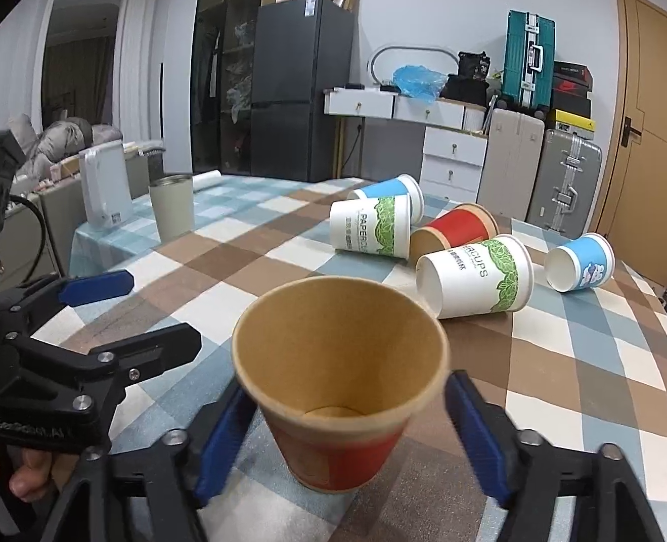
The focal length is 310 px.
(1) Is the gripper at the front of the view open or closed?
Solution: The gripper is open, with its fingers spread apart.
(2) Which sits in front relative to the camera, the spot at pixel (192,309) or the spot at pixel (306,138)?
Solution: the spot at pixel (192,309)
(3) Camera-to-checked tablecloth at (590,376) range?
Solution: approximately 19 cm
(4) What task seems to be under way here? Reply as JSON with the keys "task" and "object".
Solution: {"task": "picking up a cup from the table", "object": "brown and red paper cup"}
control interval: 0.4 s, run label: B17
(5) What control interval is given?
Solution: The control interval given is 0.4 s.
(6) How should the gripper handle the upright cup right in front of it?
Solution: Close on its sides gently and evenly, because a paper cup can crush easily.
(7) how far away is the spot at pixel (251,136) from the camera in this shot
Solution: approximately 231 cm
